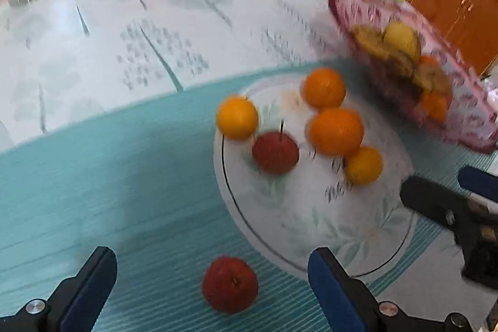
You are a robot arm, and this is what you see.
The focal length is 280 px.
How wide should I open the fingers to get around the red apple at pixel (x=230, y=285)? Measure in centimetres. 3.3 cm
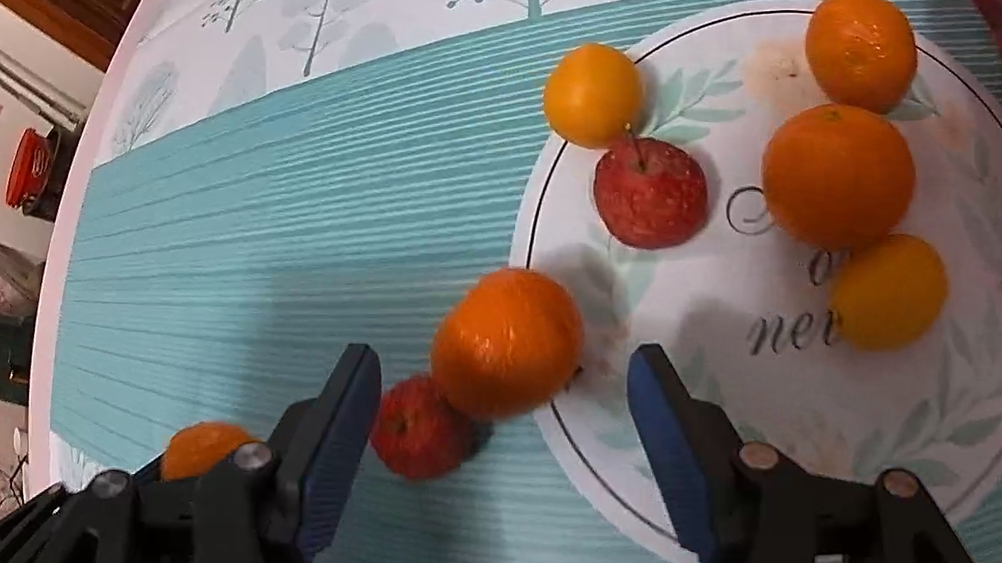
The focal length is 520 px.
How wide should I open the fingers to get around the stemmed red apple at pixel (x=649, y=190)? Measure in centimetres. 3.6 cm
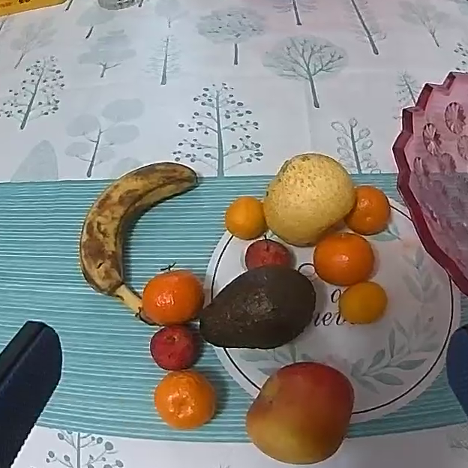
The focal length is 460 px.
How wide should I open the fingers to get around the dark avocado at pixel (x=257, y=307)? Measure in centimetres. 8.0 cm
